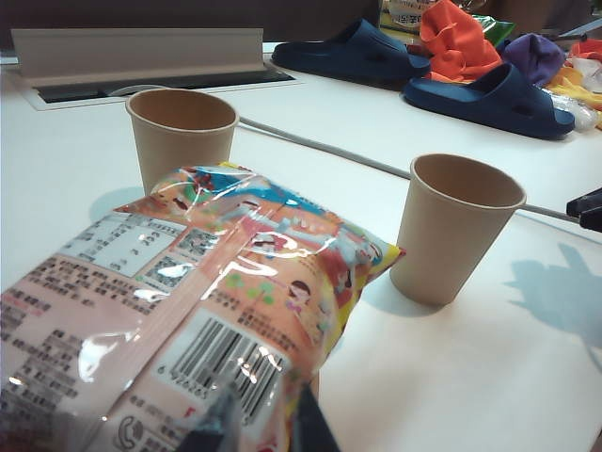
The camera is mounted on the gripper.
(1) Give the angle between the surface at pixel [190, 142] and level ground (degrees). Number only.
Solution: 77
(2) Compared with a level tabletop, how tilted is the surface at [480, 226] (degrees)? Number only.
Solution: 81
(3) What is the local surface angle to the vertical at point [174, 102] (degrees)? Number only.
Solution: 18
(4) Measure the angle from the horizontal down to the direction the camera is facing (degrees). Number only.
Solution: 35
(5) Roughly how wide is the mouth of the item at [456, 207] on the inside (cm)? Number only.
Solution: 7.0
